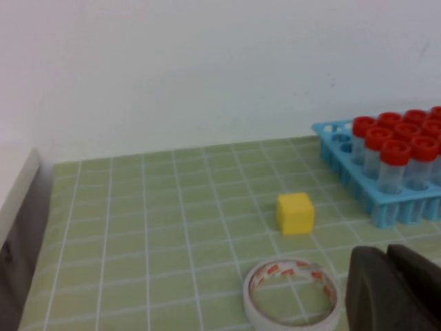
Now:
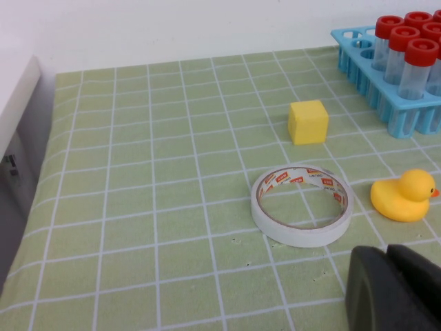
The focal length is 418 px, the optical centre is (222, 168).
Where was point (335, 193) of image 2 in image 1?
[324, 286]
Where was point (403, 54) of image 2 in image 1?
[378, 153]
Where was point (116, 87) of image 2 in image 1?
[112, 176]
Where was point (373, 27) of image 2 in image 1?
[350, 122]
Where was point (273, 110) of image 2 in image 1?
[262, 199]
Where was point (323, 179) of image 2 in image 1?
[312, 272]
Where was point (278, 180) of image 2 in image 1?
[269, 272]
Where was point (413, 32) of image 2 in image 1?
[386, 134]
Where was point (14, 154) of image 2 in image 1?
[10, 241]
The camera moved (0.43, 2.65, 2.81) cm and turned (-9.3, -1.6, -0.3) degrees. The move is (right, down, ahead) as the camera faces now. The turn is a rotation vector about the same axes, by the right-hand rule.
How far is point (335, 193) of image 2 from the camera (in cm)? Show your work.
In image 1: (324, 286)
Lens distortion: small
Corrected for the turn = (324, 286) rotated by (9.3, 1.6, 0.3) degrees = (333, 216)
Parallax in y = 216 - 193 = 23 px
Pixels from centre = 216 - 168 = 48 px
Depth = (focal length × move down - pixels from centre × move ahead) / parallax = (418 × 2.65 - 48 × 2.81) / 23 = (1107.7 - 134.88) / 23 = 972.82 / 23 = 42.3 cm
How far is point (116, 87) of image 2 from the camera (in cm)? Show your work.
In image 1: (112, 176)
Lens distortion: small
Corrected for the turn = (112, 176) rotated by (9.3, 1.6, 0.3) degrees = (123, 107)
Parallax in y = 107 - 87 = 20 px
Pixels from centre = 107 - 168 = -61 px
Depth = (focal length × move down - pixels from centre × move ahead) / parallax = (418 × 2.65 - (-61) × 2.81) / 20 = (1107.7 - (-171.41)) / 20 = 1279.11 / 20 = 64.0 cm
